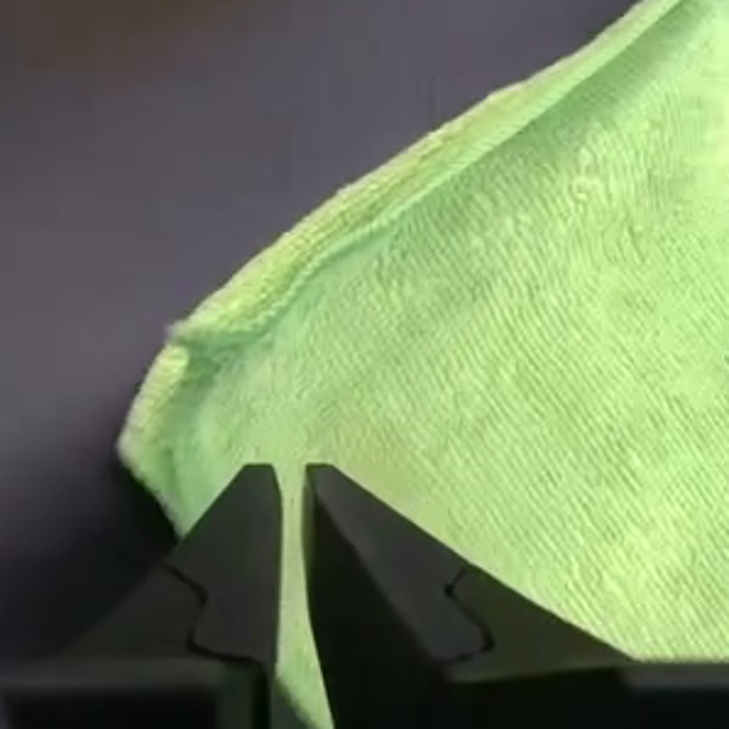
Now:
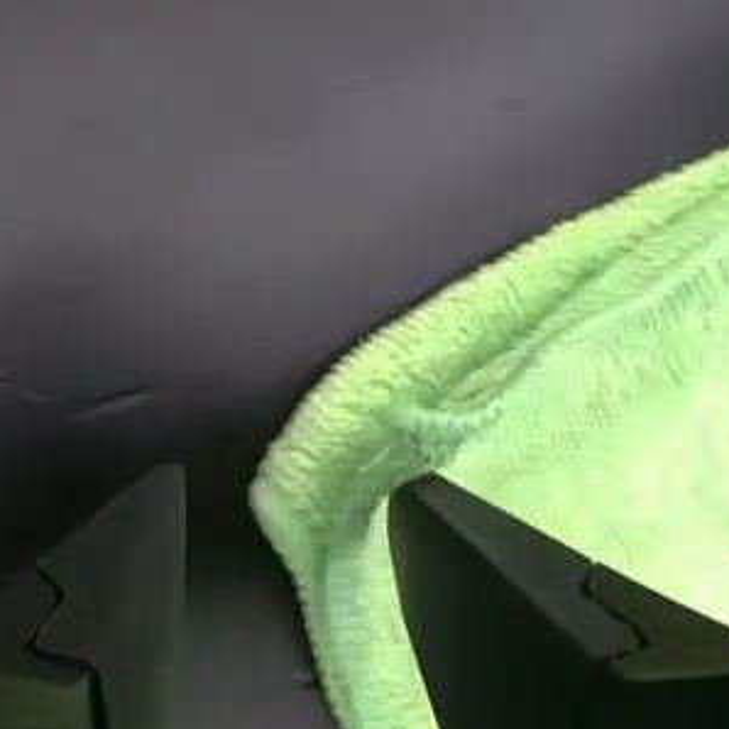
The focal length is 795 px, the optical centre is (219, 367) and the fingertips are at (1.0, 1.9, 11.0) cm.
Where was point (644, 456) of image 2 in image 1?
[462, 359]
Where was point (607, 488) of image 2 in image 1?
[435, 392]
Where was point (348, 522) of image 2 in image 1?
[184, 438]
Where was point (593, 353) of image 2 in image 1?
[377, 279]
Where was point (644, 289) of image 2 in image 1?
[396, 215]
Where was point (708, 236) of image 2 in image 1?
[443, 166]
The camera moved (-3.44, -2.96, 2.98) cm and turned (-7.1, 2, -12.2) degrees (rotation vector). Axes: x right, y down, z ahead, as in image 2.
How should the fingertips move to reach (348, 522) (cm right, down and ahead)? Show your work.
In image 1: (184, 438)
Lens distortion: small
Without the rotation = (184, 438) rotated by (7.1, -2, 12.2) degrees = (153, 328)
Shift in x = 153 - 348 = -195 px
Pixels from centre = 153 - 219 = -66 px
Depth = (focal length × move right - pixels from centre × move ahead) / shift = (795 × (-3.44) - (-66) × 2.98) / (-195) = (-2734.8 - (-196.68)) / (-195) = -2538.12 / (-195) = 13.0 cm
Right of the camera = (x - centre x) × depth / focal length = (348 - 219) × 13.0 / 795 = 2.1 cm
Down from the camera = (y - centre y) × depth / focal length = (522 - 367) × 13.0 / 795 = 2.5 cm
From the fingertips = (right, down, depth) - fingertips = (2.1, 2.5, 13.0) - (1.0, 1.9, 11.0) = (1.1, 0.6, 2.0) cm
If I closed now, would that point be between the fingertips? no
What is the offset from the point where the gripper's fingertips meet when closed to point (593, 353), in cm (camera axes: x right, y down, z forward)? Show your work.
In image 1: (377, 279)
Lens distortion: small
Without the rotation = (377, 279) rotated by (7.1, -2, 12.2) degrees = (377, 212)
Shift in x = 377 - 593 = -216 px
Pixels from centre = 377 - 219 = 158 px
Depth = (focal length × move right - pixels from centre × move ahead) / shift = (795 × (-3.44) - 158 × 2.98) / (-216) = (-2734.8 - 470.84) / (-216) = -3205.64 / (-216) = 14.8 cm
Right of the camera = (x - centre x) × depth / focal length = (593 - 219) × 14.8 / 795 = 7.0 cm
Down from the camera = (y - centre y) × depth / focal length = (353 - 367) × 14.8 / 795 = -0.3 cm
From the fingertips = (right, down, depth) - fingertips = (7.0, -0.3, 14.8) - (1.0, 1.9, 11.0) = (6.0, -2.2, 3.8) cm
If I closed now, would that point be between the fingertips? no
